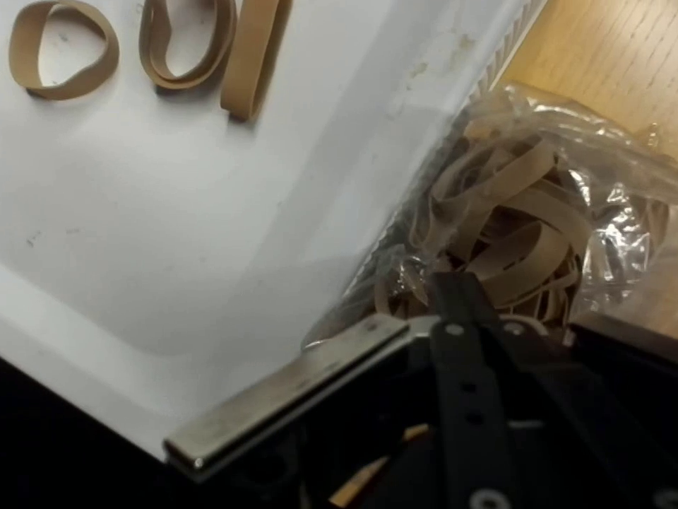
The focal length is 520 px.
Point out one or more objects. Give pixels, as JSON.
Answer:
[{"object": "bag", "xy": [530, 213]}]

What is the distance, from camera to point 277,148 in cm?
22.4

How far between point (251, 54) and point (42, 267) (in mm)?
143

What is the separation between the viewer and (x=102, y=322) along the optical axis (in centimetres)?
25.5

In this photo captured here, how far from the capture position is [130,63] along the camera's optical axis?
0.763 feet

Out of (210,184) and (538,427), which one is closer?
(538,427)

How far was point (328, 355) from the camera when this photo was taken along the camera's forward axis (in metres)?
0.12

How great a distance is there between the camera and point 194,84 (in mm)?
223

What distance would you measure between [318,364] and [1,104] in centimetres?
21.9

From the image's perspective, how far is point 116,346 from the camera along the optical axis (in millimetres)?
254

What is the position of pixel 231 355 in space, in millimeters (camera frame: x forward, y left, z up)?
(240, 49, -46)

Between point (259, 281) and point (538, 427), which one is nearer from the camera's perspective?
point (538, 427)

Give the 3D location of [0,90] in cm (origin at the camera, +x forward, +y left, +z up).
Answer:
(24.4, 15.3, 7.4)

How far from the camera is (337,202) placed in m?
0.22

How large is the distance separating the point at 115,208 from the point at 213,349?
7.9 centimetres

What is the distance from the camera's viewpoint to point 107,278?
25.0cm

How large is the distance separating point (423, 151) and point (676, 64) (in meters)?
0.23

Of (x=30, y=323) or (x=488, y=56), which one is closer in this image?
(x=488, y=56)
